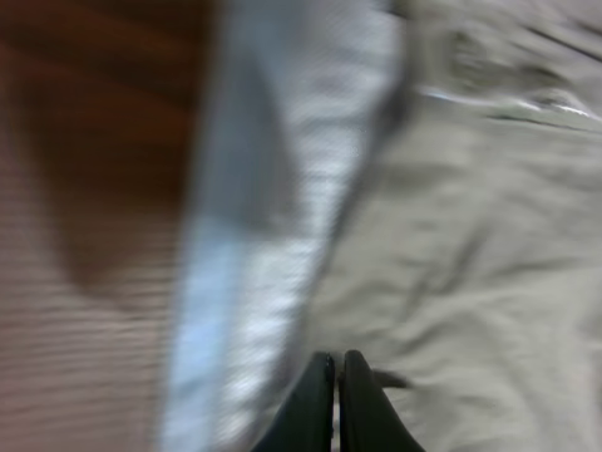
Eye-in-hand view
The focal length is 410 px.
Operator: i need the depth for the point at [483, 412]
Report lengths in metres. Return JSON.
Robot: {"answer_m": 0.183}
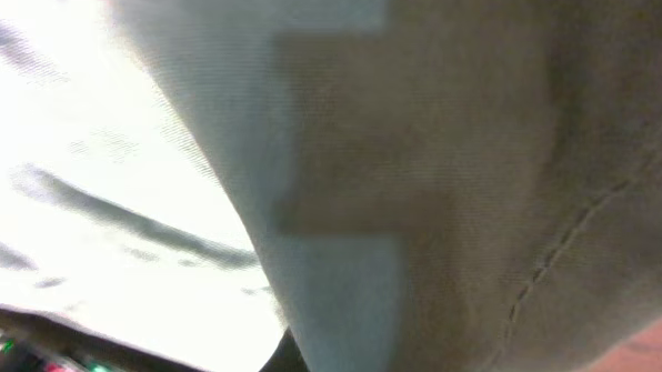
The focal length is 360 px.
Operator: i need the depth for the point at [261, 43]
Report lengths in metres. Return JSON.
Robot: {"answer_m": 0.062}
